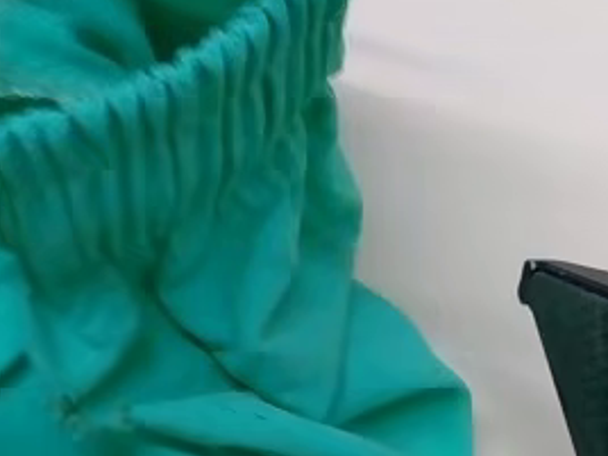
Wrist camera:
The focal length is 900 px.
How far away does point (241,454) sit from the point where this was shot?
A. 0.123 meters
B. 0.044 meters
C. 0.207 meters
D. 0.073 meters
A
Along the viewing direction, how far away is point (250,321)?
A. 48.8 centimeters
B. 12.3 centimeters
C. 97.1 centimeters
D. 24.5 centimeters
B
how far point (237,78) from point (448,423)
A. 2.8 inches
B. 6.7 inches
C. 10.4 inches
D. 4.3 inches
A
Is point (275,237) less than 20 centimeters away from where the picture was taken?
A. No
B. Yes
B
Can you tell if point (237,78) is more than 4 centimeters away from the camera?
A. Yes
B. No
A
